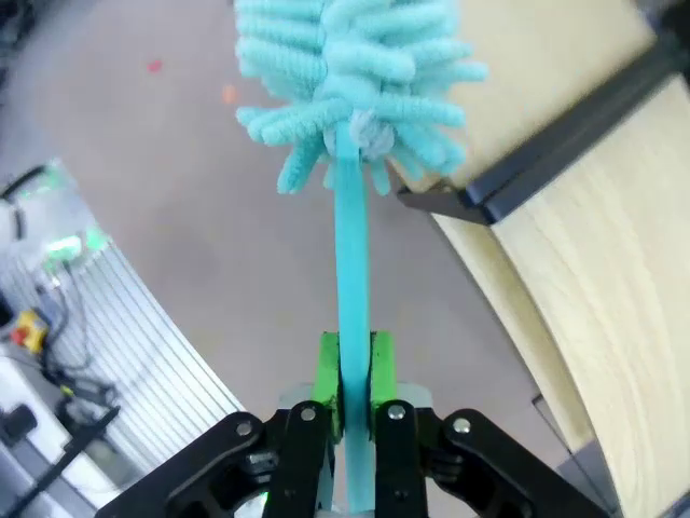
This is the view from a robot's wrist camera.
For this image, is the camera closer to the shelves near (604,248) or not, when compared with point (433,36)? Nope
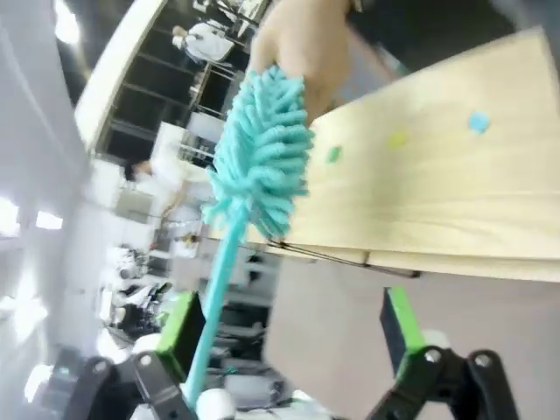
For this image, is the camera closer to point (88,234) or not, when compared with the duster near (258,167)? Nope
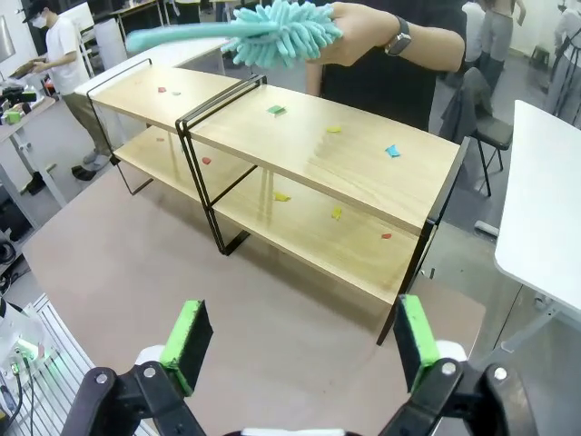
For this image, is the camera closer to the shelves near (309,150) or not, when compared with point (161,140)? Yep
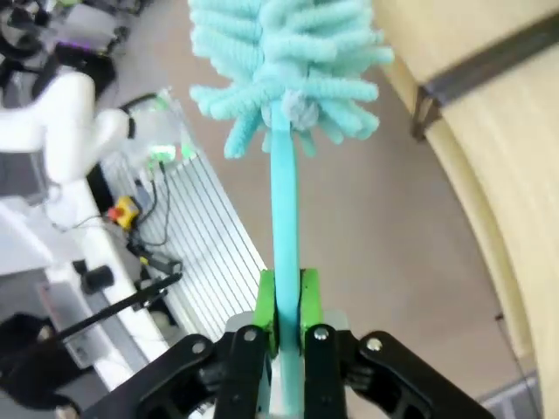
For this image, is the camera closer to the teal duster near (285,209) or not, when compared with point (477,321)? Yep
